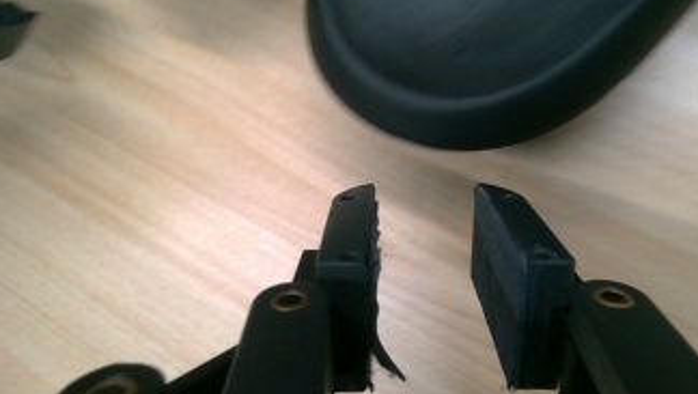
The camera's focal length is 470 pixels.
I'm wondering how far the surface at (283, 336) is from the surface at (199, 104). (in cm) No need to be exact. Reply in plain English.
Taking depth into account, the surface at (199, 104) and the surface at (283, 336) are 13 cm apart.
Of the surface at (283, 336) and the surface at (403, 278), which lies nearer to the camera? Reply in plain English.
Of the surface at (283, 336) and the surface at (403, 278), the shallower in depth is the surface at (283, 336).
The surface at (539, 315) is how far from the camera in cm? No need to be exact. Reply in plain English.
The photo places the surface at (539, 315) at a depth of 7 cm.
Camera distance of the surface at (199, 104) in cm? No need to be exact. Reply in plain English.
The camera is separated from the surface at (199, 104) by 17 cm.
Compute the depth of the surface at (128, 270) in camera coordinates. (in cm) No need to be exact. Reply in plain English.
The distance from the camera to the surface at (128, 270) is 17 cm.
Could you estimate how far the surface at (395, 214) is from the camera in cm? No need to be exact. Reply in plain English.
Measured from the camera, the surface at (395, 214) is 14 cm away.
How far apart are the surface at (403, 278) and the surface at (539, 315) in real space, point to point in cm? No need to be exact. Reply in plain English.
The segment joining the surface at (403, 278) and the surface at (539, 315) has a length of 7 cm.
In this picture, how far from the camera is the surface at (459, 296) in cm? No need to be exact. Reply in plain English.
In this image, the depth of the surface at (459, 296) is roughly 13 cm.
